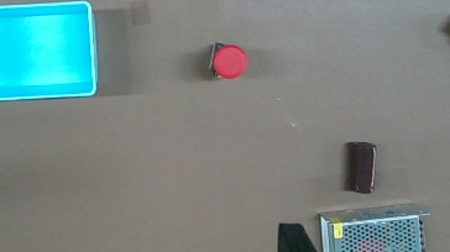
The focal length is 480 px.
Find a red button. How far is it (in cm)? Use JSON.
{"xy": [230, 62], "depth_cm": 54.2}
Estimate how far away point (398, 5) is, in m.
0.619
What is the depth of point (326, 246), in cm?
61.3
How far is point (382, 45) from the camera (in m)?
0.621
